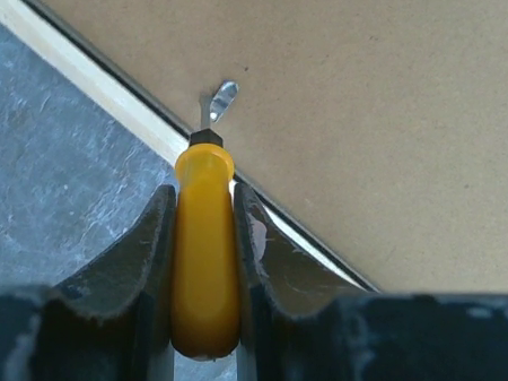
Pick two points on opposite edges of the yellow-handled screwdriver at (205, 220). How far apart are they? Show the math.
Actual size ≈ 1.4 cm
Endpoints: (176, 220), (233, 220)
Size in pixels = 233 - 176 = 57 px
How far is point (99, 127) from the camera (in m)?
0.246
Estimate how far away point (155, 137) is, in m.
0.221
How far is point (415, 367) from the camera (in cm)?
3.1
